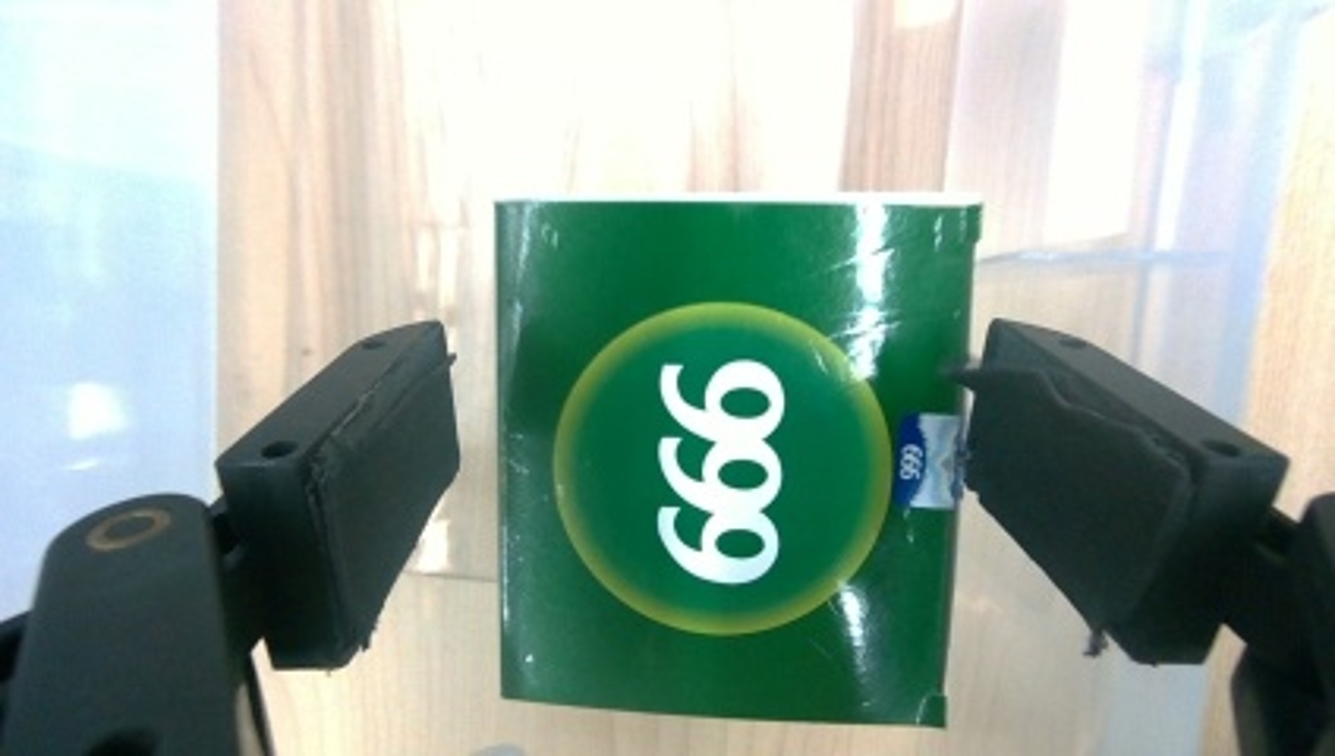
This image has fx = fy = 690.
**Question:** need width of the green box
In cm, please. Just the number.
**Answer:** 7.0

